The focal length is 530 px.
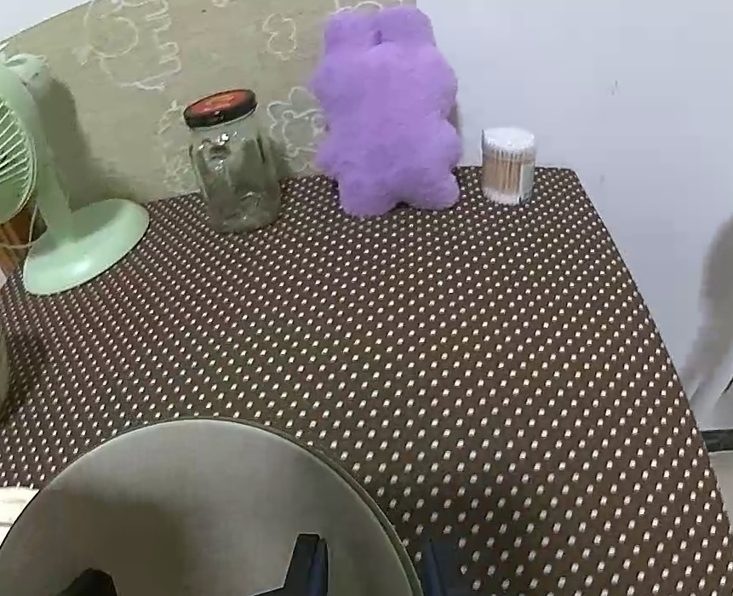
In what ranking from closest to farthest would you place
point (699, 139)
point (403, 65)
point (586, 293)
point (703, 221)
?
point (586, 293) < point (403, 65) < point (699, 139) < point (703, 221)

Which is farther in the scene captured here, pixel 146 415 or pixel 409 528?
pixel 146 415

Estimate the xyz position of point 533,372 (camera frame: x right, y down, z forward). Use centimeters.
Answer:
(11.9, 5.0, 35.8)

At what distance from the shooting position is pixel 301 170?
0.628m

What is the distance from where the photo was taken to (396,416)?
33.9 cm

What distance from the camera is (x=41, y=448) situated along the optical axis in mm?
351

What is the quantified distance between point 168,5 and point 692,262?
0.765 meters

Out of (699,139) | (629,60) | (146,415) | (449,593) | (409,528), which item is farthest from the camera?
(699,139)

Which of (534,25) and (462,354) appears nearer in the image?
(462,354)

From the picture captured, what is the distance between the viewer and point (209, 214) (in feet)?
1.741

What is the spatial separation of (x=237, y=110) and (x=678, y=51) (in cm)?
49.3

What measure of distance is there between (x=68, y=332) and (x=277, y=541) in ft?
1.412

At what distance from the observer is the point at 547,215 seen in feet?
1.683

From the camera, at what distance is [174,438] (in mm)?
128

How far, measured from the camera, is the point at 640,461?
292 mm

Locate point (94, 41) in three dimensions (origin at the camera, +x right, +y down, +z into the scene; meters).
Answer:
(-0.305, -0.317, 0.501)

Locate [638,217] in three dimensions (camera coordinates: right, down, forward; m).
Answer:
(0.365, -0.126, 0.647)

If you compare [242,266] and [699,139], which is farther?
[699,139]

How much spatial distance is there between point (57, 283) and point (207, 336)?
23.7cm

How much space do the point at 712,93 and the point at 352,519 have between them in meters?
0.675

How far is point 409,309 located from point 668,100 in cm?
43.7

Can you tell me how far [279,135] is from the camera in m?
0.597

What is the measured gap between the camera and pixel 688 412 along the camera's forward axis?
0.317 m
